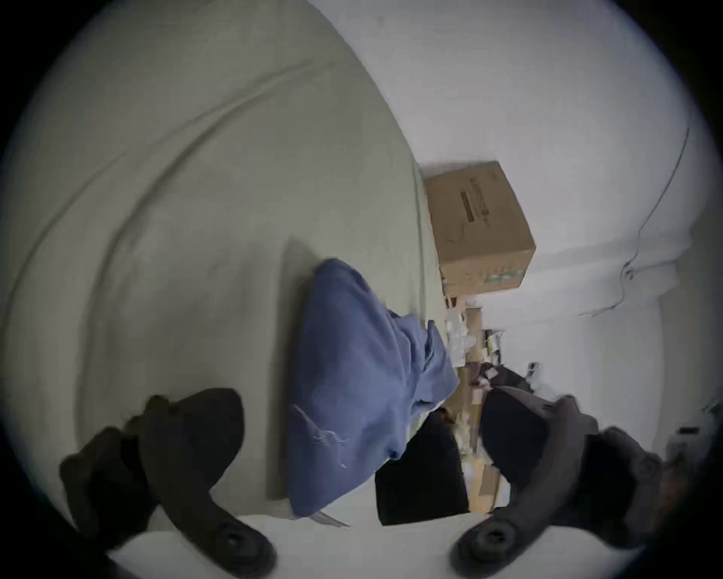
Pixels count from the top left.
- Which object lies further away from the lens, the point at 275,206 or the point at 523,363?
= point at 523,363
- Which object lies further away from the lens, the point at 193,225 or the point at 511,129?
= point at 511,129
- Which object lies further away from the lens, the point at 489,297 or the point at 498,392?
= point at 489,297
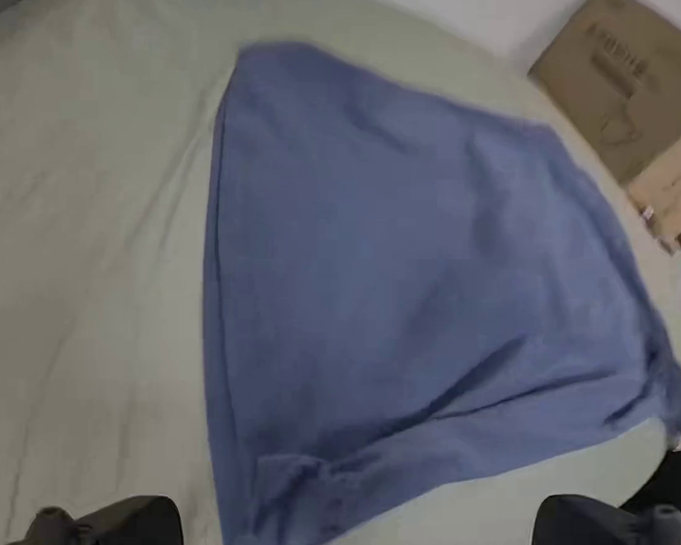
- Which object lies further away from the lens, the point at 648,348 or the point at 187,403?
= point at 648,348
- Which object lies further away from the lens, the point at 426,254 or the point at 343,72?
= point at 343,72
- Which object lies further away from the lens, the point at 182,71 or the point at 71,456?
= point at 182,71
